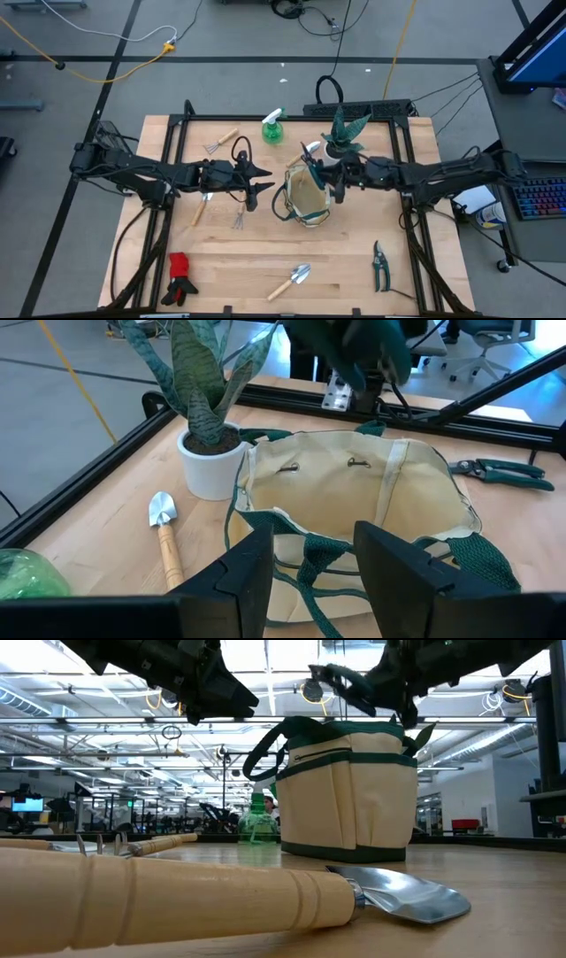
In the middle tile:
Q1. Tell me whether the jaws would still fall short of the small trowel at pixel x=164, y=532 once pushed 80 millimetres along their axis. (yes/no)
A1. yes

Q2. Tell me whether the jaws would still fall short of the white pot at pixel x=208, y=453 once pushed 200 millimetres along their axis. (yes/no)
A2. yes

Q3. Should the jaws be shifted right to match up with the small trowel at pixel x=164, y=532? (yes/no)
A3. no

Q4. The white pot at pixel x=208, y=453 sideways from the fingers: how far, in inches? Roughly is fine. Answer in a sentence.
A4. The sideways correction needed to align the end effector with the white pot at pixel x=208, y=453 is 4 inches left.

